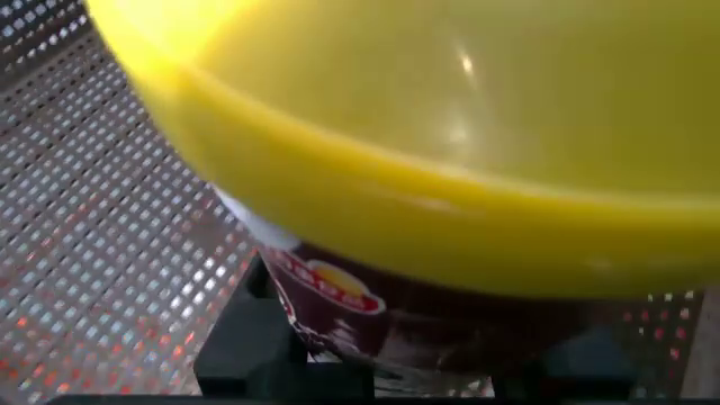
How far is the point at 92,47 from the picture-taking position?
30.8cm

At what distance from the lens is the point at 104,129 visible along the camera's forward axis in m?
0.30

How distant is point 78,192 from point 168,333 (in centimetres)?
13.7

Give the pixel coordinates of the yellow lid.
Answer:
(451,124)

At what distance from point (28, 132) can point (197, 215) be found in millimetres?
168

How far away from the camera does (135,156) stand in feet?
0.96

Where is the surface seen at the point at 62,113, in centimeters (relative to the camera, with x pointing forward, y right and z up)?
(30.0, -24.2, 7.9)

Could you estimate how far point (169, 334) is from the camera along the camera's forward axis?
0.853 ft

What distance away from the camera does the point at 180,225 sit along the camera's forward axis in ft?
0.87

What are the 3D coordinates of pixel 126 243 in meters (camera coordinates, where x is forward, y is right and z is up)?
(0.278, -0.175, -0.026)

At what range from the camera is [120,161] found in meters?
0.29

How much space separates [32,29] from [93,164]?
4.66 inches

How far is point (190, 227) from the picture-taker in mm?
261

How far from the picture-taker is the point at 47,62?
29.7 centimetres
